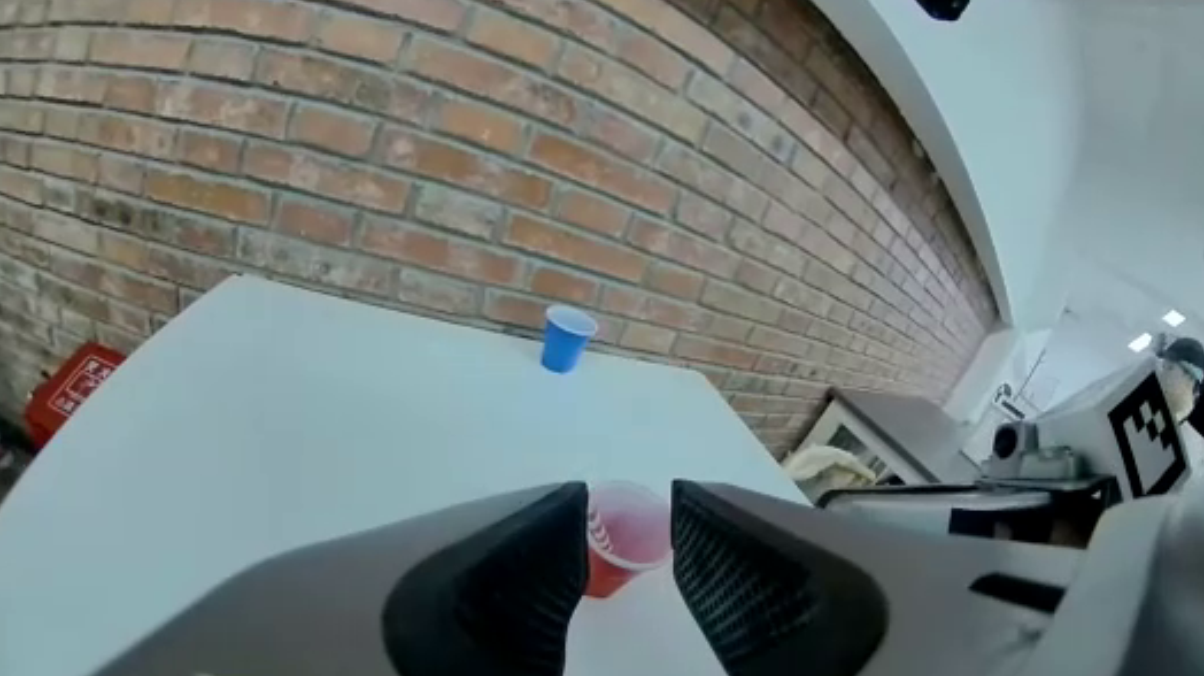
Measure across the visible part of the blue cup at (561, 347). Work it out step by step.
Actual size: about 9.9 cm
Endpoints: (554, 371), (575, 308)
Apparent size = sqrt((575 - 554)^2 + (371 - 308)^2) = 66 px
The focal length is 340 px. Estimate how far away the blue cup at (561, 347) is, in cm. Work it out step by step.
Depth = focal length * actual size / apparent size = 340 * 9.9 / 66 = 51.0 cm
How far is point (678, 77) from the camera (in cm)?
46.5
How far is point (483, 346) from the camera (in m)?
0.489
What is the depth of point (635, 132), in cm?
48.3
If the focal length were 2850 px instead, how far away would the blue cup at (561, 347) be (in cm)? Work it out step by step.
Depth = focal length * actual size / apparent size = 2850 * 9.9 / 66 = 427.5 cm
